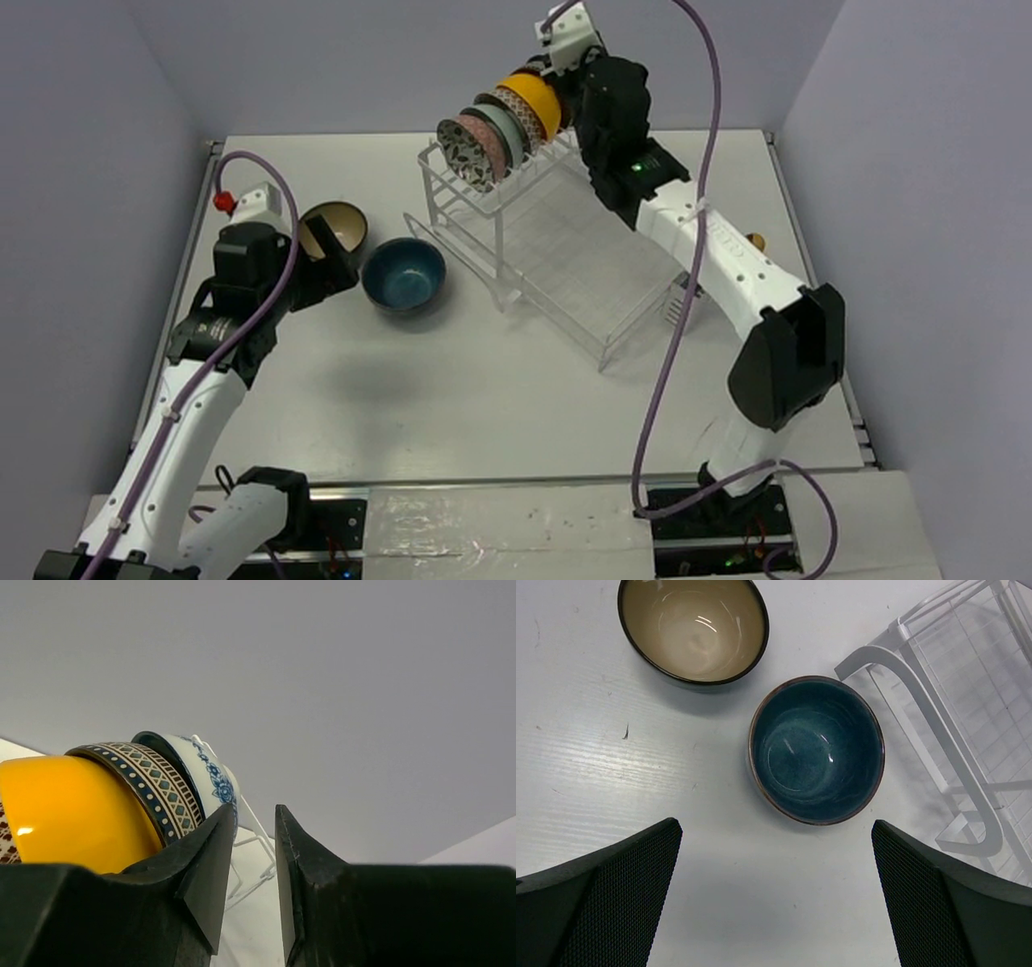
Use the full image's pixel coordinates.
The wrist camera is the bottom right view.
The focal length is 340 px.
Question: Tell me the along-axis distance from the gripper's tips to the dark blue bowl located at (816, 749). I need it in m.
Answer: 0.187

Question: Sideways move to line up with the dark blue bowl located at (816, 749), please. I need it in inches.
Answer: right: 1.4

